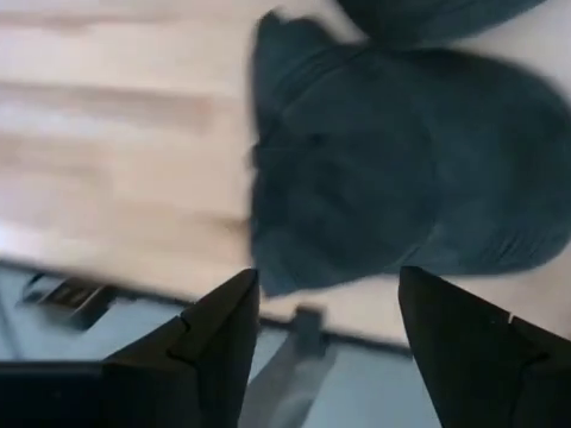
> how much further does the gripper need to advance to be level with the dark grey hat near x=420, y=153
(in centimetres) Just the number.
12.5
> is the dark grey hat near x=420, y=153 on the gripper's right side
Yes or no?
Yes.
